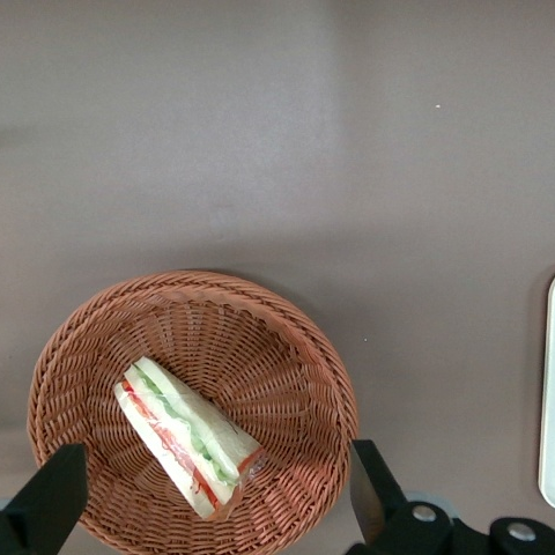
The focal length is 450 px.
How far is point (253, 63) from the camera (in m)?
0.395
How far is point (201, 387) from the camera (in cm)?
44.6
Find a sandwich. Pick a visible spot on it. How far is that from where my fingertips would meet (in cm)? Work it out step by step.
Where the fingertips would meet: pixel (215, 427), depth ~ 16.3 cm
Sandwich: pixel (184, 437), depth ~ 36.3 cm
Forward = object depth - fingertip depth = 36.3 - 16.3 = 20.0 cm
Right of the fingertips ~ -4.0 cm
Down from the fingertips ~ 7.2 cm
Total distance = sqrt(forward**2 + right**2 + down**2) = sqrt(20.0**2 + (-4.0)**2 + 7.2**2) = 21.6 cm
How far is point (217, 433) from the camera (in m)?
0.367
